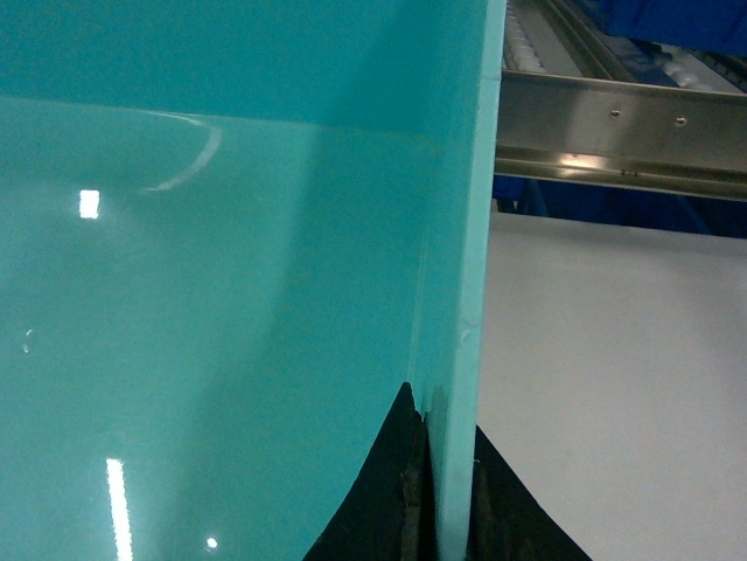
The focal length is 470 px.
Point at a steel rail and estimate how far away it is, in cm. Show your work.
Pixel: (620, 129)
Edges: (619, 186), (630, 83)
Size in the image = √((630 − 619)² + (186 − 83)²) = 104 px
Actual size ≈ 10.5 cm
Distance from the camera = focal length × actual size / size in the image = 470 × 10.5 / 104 = 47.5 cm
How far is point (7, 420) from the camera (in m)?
0.166
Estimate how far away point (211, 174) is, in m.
0.196
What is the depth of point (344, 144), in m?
0.200
